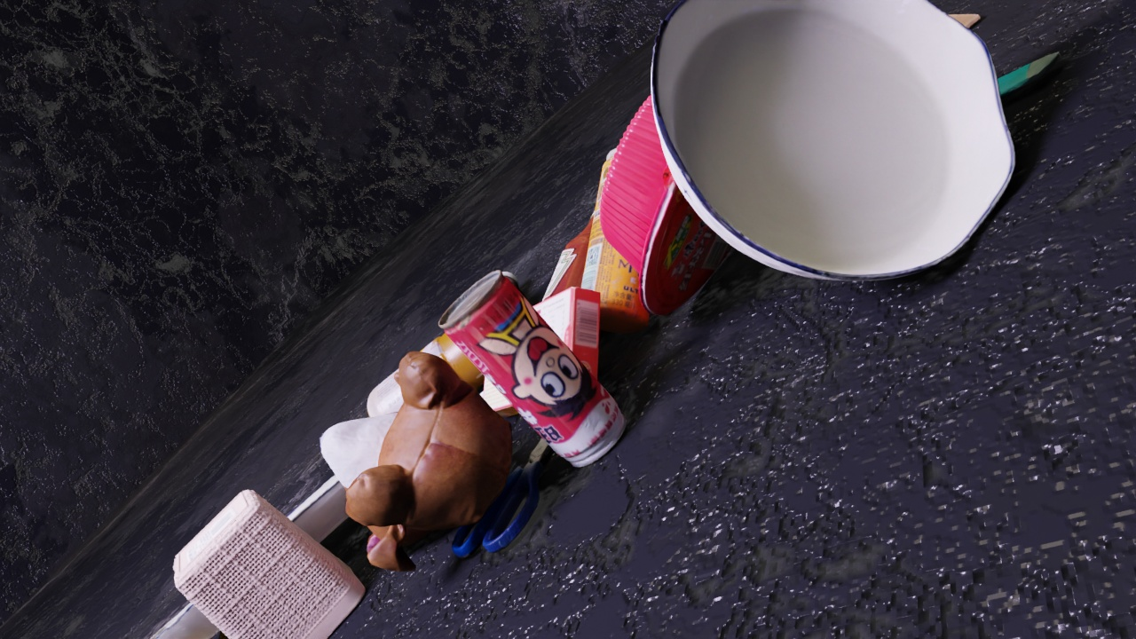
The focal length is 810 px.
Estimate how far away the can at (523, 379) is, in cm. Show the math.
Edges: (467, 289), (614, 446)
Physical span ≈ 14.0 cm
Span in the image = √((614 − 467)² + (446 − 289)²) = 215 px
Depth = focal length × physical span ÷ span in the image = 810 × 14.0 ÷ 215 = 52.7 cm
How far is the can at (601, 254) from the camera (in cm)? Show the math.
Edges: (607, 154), (642, 329)
Physical span ≈ 14.5 cm
Span in the image = √((642 − 607)² + (329 − 154)²) = 178 px
Depth = focal length × physical span ÷ span in the image = 810 × 14.5 ÷ 178 = 66.0 cm
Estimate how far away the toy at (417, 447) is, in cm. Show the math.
Edges: (366, 557), (508, 422)
Physical span ≈ 14.0 cm
Span in the image = √((508 − 366)² + (557 − 422)²) = 196 px
Depth = focal length × physical span ÷ span in the image = 810 × 14.0 ÷ 196 = 57.9 cm
